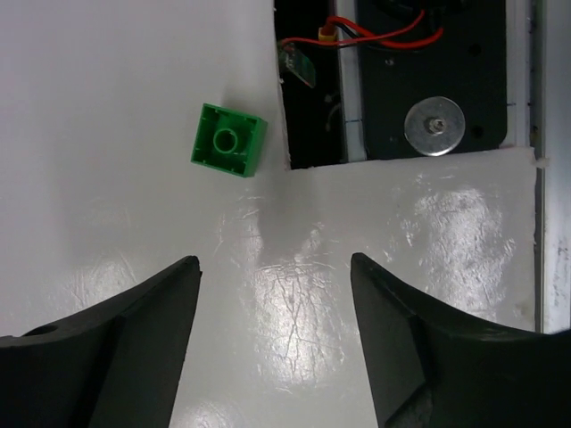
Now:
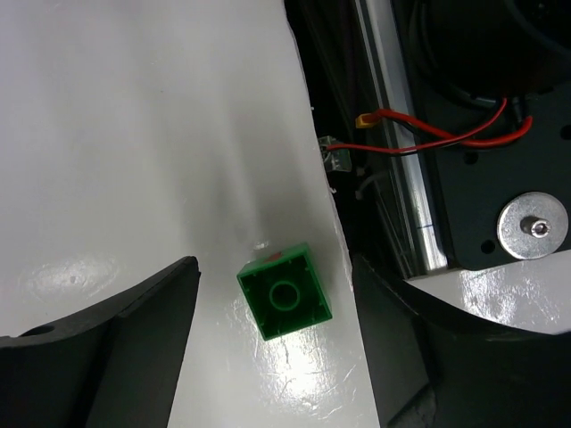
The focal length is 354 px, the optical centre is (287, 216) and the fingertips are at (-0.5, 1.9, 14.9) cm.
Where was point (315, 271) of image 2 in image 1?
[258, 139]
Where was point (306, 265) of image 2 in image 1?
[253, 129]
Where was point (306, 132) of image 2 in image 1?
[267, 27]
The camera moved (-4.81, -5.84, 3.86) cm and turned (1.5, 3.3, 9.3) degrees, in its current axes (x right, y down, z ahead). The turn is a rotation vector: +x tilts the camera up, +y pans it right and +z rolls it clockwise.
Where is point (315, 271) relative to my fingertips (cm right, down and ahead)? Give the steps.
In image 1: (258, 139)
Lens distortion: small
Without the rotation = (258, 139) rotated by (-1.5, -3.3, -9.3) degrees = (226, 155)
Shift in y = 155 - 271 = -116 px
Pixels from centre = 155 - 216 = -61 px
Depth = (focal length × move down - pixels from centre × move ahead) / shift = (354 × (-5.84) - (-61) × 3.86) / (-116) = (-2067.36 - (-235.46)) / (-116) = -1831.9 / (-116) = 15.8 cm
Right of the camera = (x - centre x) × depth / focal length = (315 - 287) × 15.8 / 354 = 1.2 cm
Down from the camera = (y - centre y) × depth / focal length = (271 - 216) × 15.8 / 354 = 2.5 cm
Offset = (right, down, depth) - fingertips = (1.2, 2.5, 15.8) - (-0.5, 1.9, 14.9) = (1.7, 0.6, 0.9) cm
Would the fingertips close on that exact spot? maybe
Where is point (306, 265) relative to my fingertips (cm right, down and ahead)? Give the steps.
In image 1: (253, 129)
Lens distortion: small
Without the rotation = (253, 129) rotated by (-1.5, -3.3, -9.3) degrees = (220, 146)
Shift in y = 146 - 265 = -119 px
Pixels from centre = 146 - 216 = -70 px
Depth = (focal length × move down - pixels from centre × move ahead) / shift = (354 × (-5.84) - (-70) × 3.86) / (-119) = (-2067.36 - (-270.2)) / (-119) = -1797.16 / (-119) = 15.1 cm
Right of the camera = (x - centre x) × depth / focal length = (306 - 287) × 15.1 / 354 = 0.8 cm
Down from the camera = (y - centre y) × depth / focal length = (265 - 216) × 15.1 / 354 = 2.1 cm
Offset = (right, down, depth) - fingertips = (0.8, 2.1, 15.1) - (-0.5, 1.9, 14.9) = (1.3, 0.2, 0.2) cm
Would the fingertips close on that exact spot? yes
